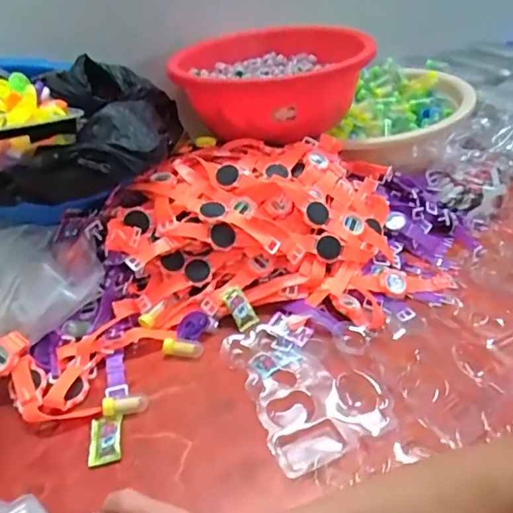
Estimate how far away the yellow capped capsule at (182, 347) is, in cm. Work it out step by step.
Edge pixels: (162, 345), (202, 351)
Real size ≈ 4.8 cm
Size in pixels = √((202 - 162)² + (351 - 345)²) = 40 px
Focal length ≈ 500 px
Depth = focal length · real size / size in pixels = 500 · 4.8 / 40 = 60.0 cm
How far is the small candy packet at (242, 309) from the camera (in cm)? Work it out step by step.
Edge pixels: (229, 288), (250, 327)
Real size ≈ 5.5 cm
Size in pixels = √((250 - 229)² + (327 - 288)²) = 44 px
Depth = focal length · real size / size in pixels = 500 · 5.5 / 44 = 62.5 cm
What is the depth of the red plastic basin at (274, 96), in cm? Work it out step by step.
Edge pixels: (167, 73), (377, 51)
Real size ≈ 34.9 cm
Size in pixels = √((377 - 167)² + (73 - 51)²) = 211 px
Depth = focal length · real size / size in pixels = 500 · 34.9 / 211 = 82.7 cm
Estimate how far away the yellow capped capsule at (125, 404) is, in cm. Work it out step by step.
Edge pixels: (101, 407), (148, 404)
Real size ≈ 4.9 cm
Size in pixels = √((148 - 101)² + (407 - 404)²) = 47 px
Depth = focal length · real size / size in pixels = 500 · 4.9 / 47 = 52.1 cm
